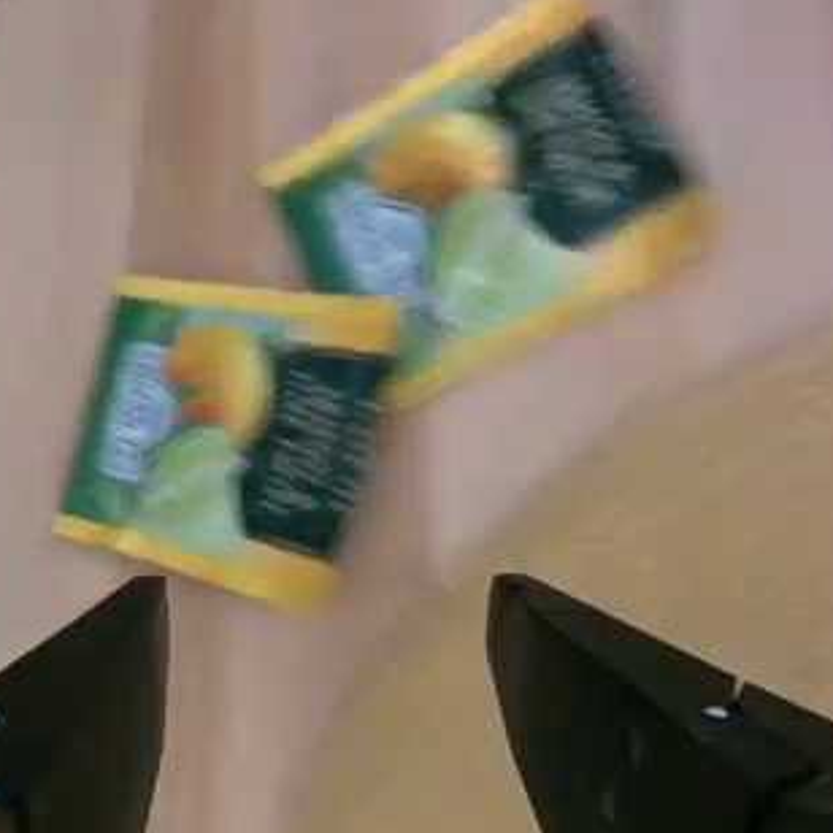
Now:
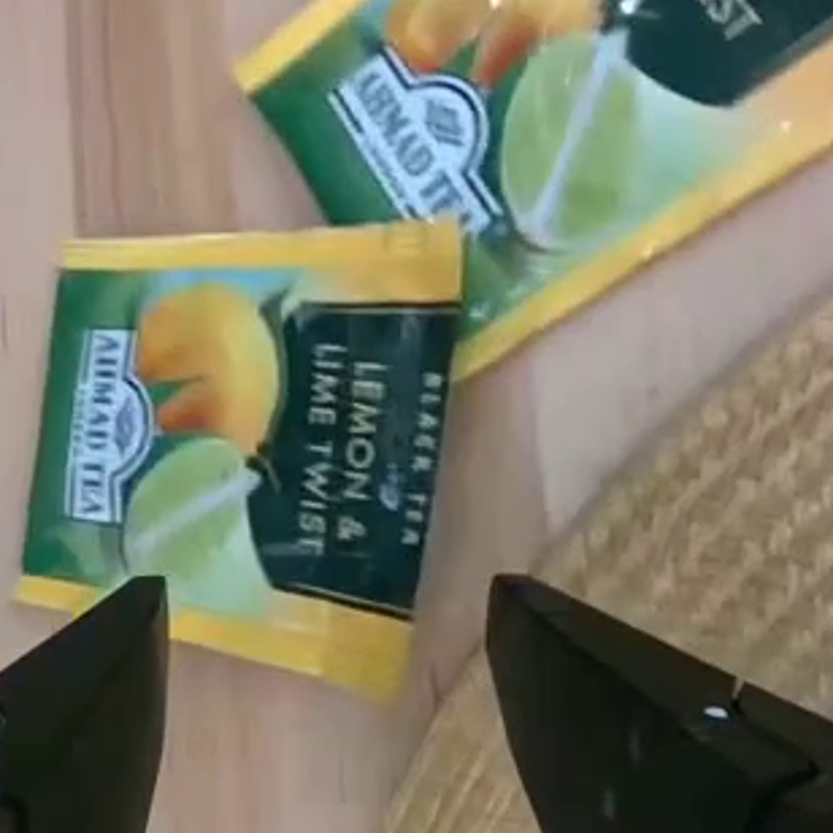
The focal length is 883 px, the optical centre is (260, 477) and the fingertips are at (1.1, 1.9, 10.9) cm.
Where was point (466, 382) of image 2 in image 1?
[395, 415]
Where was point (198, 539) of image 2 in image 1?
[196, 500]
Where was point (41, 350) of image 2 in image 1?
[98, 352]
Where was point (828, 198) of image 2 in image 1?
[634, 324]
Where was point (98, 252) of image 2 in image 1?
[147, 287]
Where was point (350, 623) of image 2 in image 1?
[294, 563]
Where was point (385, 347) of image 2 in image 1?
[338, 380]
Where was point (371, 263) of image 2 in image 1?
[335, 321]
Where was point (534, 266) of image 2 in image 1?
[443, 340]
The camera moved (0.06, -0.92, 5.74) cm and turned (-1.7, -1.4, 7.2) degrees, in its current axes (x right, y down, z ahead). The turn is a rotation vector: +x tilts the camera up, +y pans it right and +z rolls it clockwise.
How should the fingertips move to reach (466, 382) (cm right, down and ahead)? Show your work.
In image 1: (395, 415)
Lens distortion: small
Without the rotation = (395, 415) rotated by (1.7, 1.4, -7.2) degrees = (407, 370)
Parallax in x = 407 - 466 = -59 px
Pixels from centre = 407 - 260 = 147 px
Depth = (focal length * move right - pixels from centre * move ahead) / parallax = (883 * 0.06 - 147 * 5.74) / (-59) = (52.98 - 843.78) / (-59) = -790.8 / (-59) = 13.4 cm
Right of the camera = (x - centre x) * depth / focal length = (466 - 260) * 13.4 / 883 = 3.1 cm
Down from the camera = (y - centre y) * depth / focal length = (382 - 477) * 13.4 / 883 = -1.4 cm
From the fingertips = (right, down, depth) - fingertips = (3.1, -1.4, 13.4) - (1.1, 1.9, 10.9) = (2.0, -3.3, 2.5) cm
If I closed now, would that point be between the fingertips? no
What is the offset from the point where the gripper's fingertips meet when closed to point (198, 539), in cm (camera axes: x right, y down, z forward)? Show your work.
In image 1: (196, 500)
Lens distortion: small
Without the rotation = (196, 500) rotated by (1.7, 1.4, -7.2) degrees = (219, 480)
Parallax in y = 480 - 539 = -59 px
Pixels from centre = 480 - 477 = 3 px
Depth = (focal length * move down - pixels from centre * move ahead) / parallax = (883 * (-0.92) - 3 * 5.74) / (-59) = (-812.36 - 17.22) / (-59) = -829.58 / (-59) = 14.1 cm
Right of the camera = (x - centre x) * depth / focal length = (198 - 260) * 14.1 / 883 = -1.0 cm
Down from the camera = (y - centre y) * depth / focal length = (539 - 477) * 14.1 / 883 = 1.0 cm
From the fingertips = (right, down, depth) - fingertips = (-1.0, 1.0, 14.1) - (1.1, 1.9, 10.9) = (-2.1, -0.9, 3.2) cm
If I closed now, would that point be between the fingertips? no
